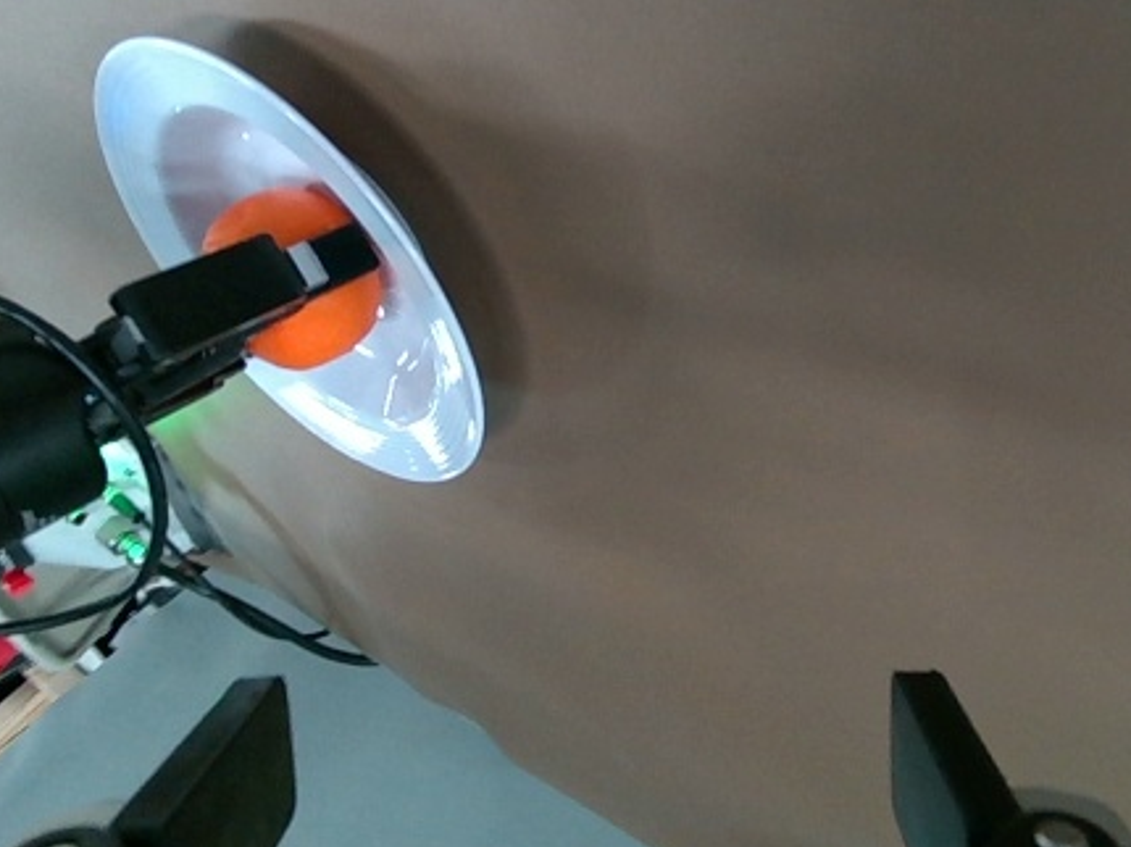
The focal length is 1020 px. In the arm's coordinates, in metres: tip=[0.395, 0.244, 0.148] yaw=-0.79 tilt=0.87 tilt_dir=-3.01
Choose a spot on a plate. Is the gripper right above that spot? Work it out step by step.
Plate: pixel (195, 135)
Where the gripper would land: (964, 214)
Gap right in the image ≈ -0.305 m
Gap up in the image ≈ -0.079 m, after correcting for the viewing angle (in raw pixels, the point is above the landing spot)
Image right, in the arm's axes = (cos(yaw), sin(yaw)) = (cos(-0.79), sin(-0.79)) = (0.704, -0.710)
Image up, in the arm's axes = (-sin(yaw), cos(yaw)) = (0.710, 0.704)
Move = gap right · image right + gap up · image up = -0.305 · (0.704, -0.710) + (-0.079) · (0.710, 0.704) = (-0.271, 0.161) m
Goal = tip + move = (0.395, 0.244) + (-0.271, 0.161) = (0.124, 0.405) m
Distance to move = √((-0.271)² + 0.161²) = 0.315 m
Lined up (within 0.02 m)? 0.315 ≥ 0.02, so no
